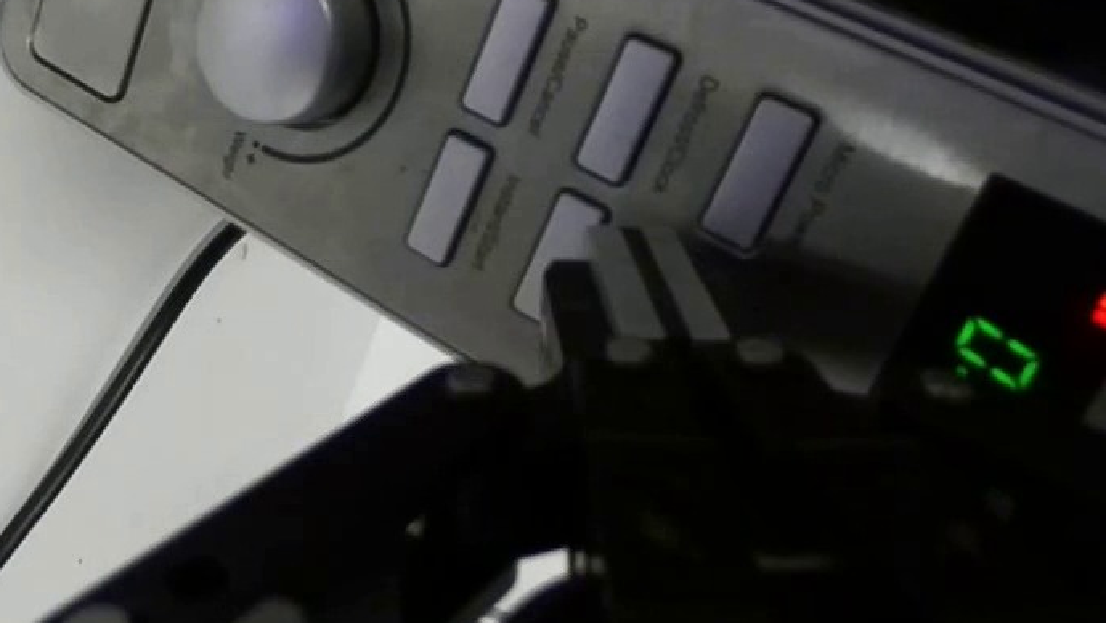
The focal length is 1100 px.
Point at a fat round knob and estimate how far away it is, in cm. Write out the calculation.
Position in the image: (280, 37)
Edges: (196, 36), (379, 36)
Size in pixels = 379 - 196 = 183 px
True size ≈ 3.2 cm
Depth = focal length × true size / size in pixels = 1100 × 3.2 / 183 = 19.2 cm
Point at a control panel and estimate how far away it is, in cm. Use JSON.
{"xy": [689, 15], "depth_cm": 16.3}
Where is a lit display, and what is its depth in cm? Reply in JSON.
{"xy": [1034, 299], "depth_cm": 14.7}
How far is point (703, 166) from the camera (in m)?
0.165
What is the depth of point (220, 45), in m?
0.188
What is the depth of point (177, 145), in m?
0.211
